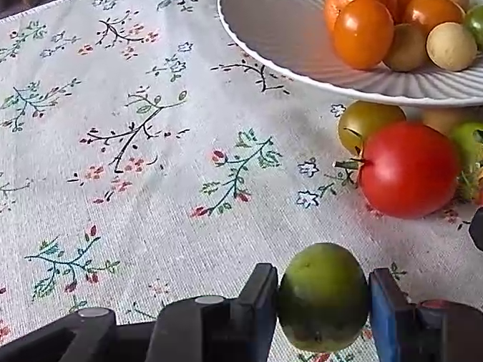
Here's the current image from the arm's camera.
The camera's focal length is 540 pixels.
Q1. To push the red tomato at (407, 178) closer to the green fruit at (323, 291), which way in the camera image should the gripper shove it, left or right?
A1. left

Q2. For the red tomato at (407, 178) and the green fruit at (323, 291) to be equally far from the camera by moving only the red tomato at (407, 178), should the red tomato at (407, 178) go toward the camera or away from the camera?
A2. toward the camera

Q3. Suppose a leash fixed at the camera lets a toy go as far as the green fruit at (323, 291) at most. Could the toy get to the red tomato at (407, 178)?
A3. no

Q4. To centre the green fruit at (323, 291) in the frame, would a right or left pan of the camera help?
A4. right

